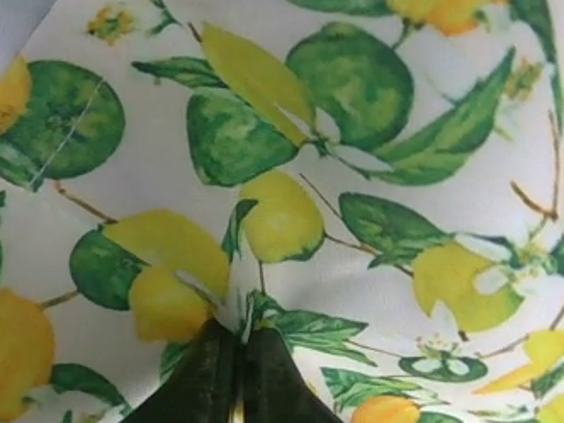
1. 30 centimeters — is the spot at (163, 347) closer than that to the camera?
Yes
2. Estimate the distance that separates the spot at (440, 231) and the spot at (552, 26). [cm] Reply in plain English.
Around 4.0 centimeters.
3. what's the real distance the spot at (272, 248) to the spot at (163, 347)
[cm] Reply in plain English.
Approximately 2.8 centimeters.
